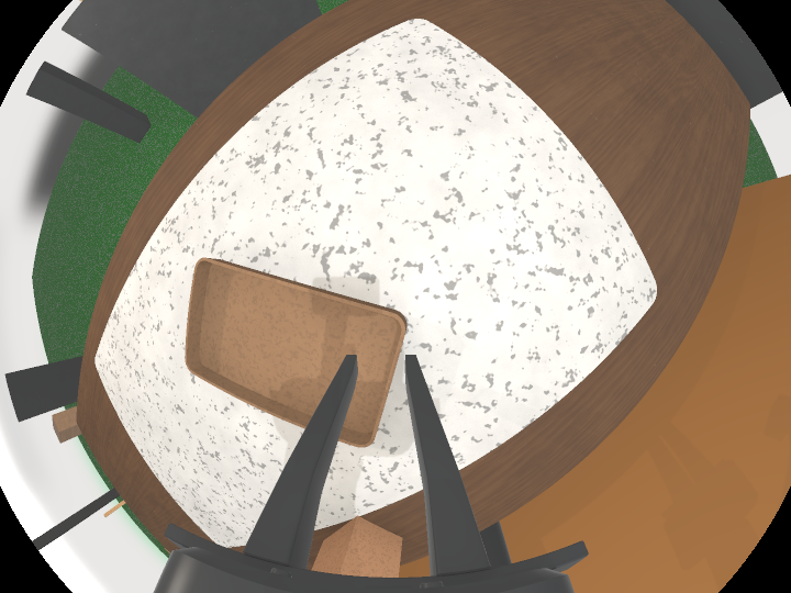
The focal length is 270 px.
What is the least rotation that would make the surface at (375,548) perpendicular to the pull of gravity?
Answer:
90°.
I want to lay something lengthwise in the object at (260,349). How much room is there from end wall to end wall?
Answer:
183 mm.
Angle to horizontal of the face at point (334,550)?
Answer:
90°.
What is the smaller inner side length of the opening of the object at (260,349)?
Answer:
103 mm.
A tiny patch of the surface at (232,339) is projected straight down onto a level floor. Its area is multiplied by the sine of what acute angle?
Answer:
90°.
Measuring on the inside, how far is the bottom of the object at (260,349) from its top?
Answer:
18 mm.
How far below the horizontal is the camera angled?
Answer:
84°.
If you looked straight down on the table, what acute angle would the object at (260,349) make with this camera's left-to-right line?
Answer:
15°.
